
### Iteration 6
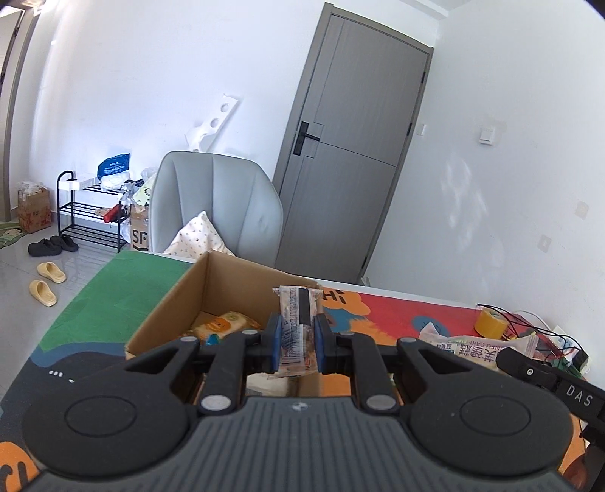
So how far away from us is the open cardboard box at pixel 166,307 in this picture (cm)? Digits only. 23.9
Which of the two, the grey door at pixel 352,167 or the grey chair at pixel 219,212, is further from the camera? grey door

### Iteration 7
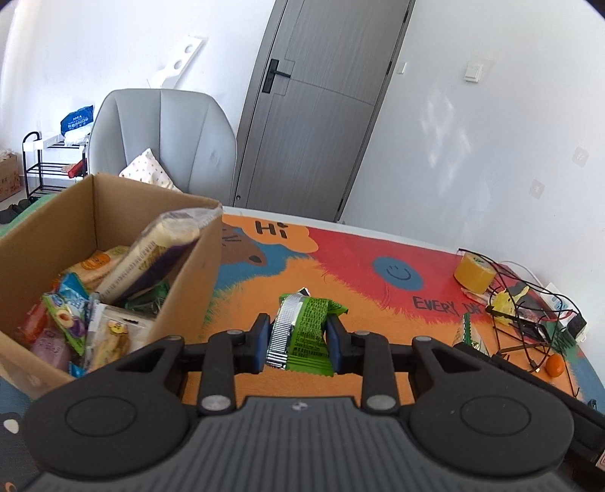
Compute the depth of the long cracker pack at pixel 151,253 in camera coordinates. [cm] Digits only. 16.7
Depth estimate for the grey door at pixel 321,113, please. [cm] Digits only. 165.6
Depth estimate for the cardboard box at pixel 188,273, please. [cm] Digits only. 16.9
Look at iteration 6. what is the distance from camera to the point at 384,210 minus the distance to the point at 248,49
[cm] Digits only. 53.3
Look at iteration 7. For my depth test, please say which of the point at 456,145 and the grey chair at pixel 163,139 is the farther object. point at 456,145
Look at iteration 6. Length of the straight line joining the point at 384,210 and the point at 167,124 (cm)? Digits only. 165.0
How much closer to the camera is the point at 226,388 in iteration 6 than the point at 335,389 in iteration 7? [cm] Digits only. 16.6
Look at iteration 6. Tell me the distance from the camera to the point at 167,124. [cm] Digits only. 159.6
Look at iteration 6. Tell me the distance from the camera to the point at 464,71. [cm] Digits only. 118.3
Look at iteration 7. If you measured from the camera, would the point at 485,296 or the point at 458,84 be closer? point at 485,296
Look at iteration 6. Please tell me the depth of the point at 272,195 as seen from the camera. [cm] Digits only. 94.5
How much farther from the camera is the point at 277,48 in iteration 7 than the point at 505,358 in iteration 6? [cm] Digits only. 123.7
